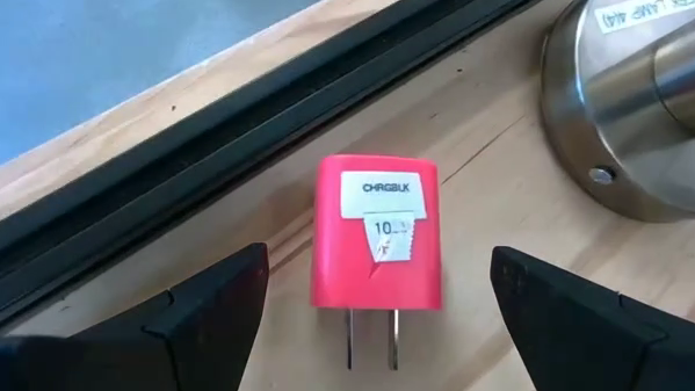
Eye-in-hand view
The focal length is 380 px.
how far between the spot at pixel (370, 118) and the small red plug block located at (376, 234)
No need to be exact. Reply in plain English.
I'd say 5 centimeters.
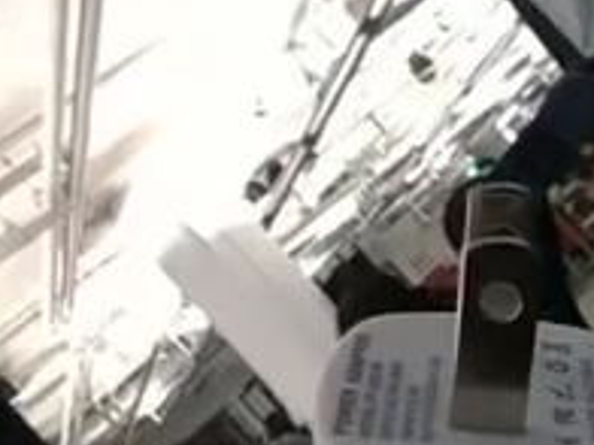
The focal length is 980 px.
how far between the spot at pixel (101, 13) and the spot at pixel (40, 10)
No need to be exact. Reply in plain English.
I'd say 21 centimeters.
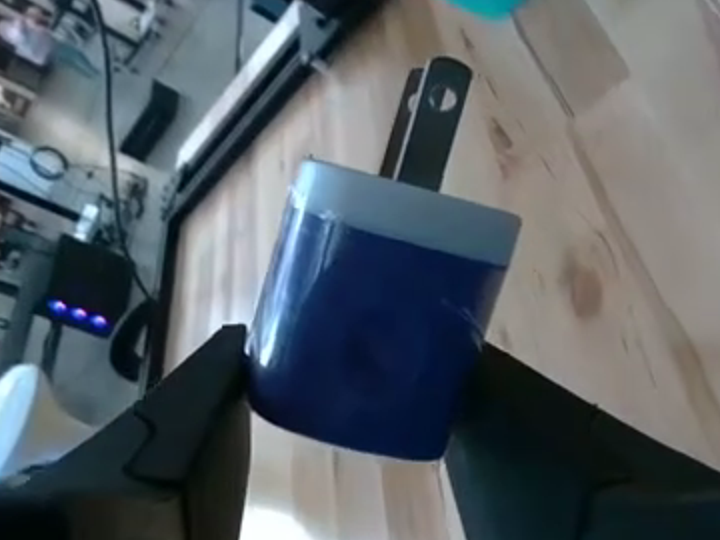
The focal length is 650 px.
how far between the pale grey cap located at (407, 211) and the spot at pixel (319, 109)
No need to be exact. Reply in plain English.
I'd say 59 centimeters.
